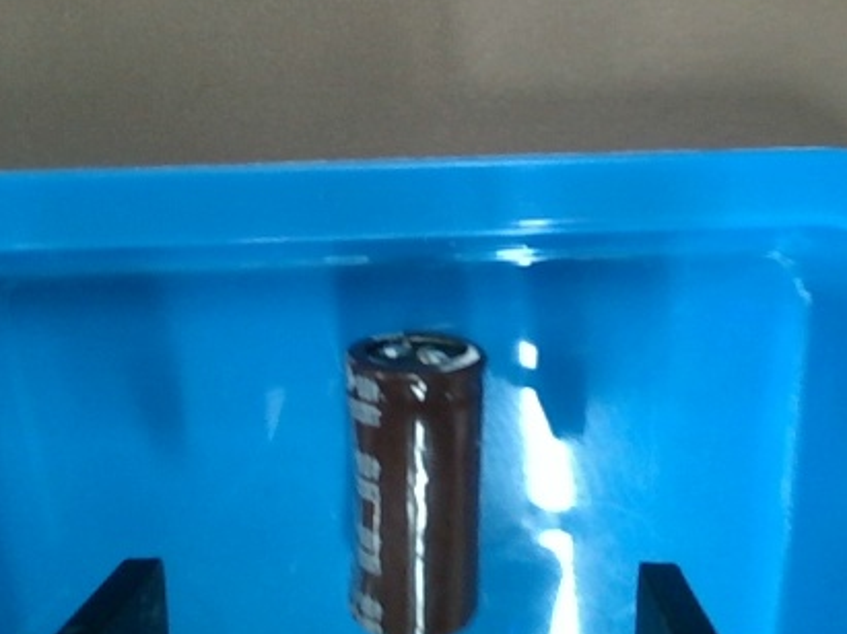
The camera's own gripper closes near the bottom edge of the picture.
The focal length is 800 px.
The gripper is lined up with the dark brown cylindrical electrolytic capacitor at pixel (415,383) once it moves 0.00m to the right and 0.05m up.
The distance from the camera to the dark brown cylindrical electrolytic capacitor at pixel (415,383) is 0.16m.
